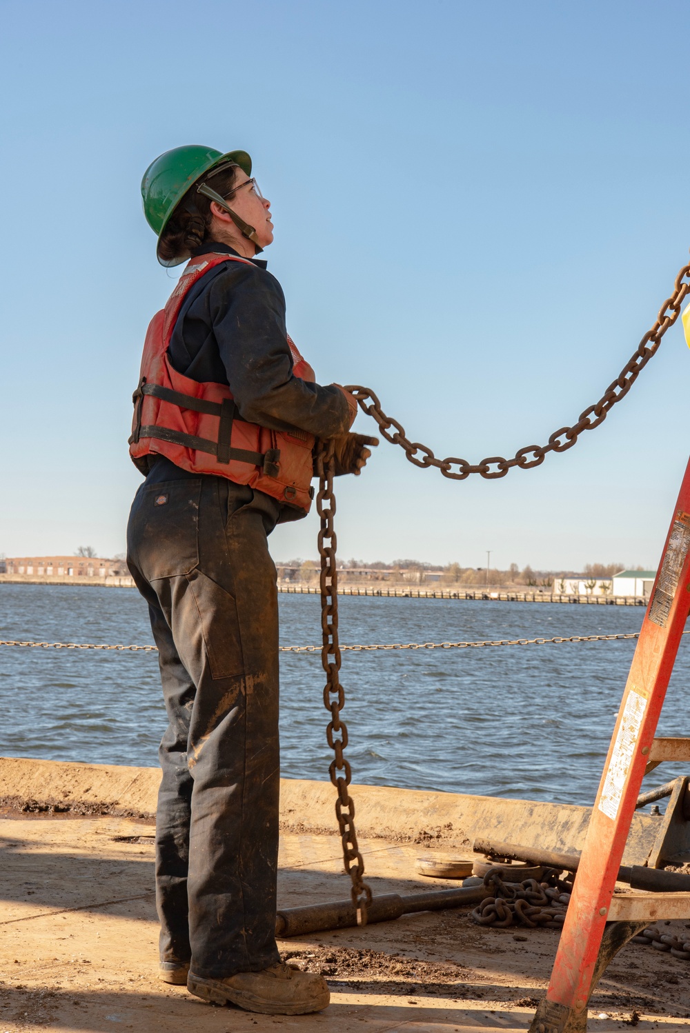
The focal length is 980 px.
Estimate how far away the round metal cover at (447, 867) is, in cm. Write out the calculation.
Edges: (415, 865), (472, 870)
True span ≈ 27.8 cm
Span in pixels = √((472 - 415)² + (870 - 865)²) = 57 px
Distance = focal length × true span / span in pixels = 980 × 27.8 / 57 = 478.0 cm
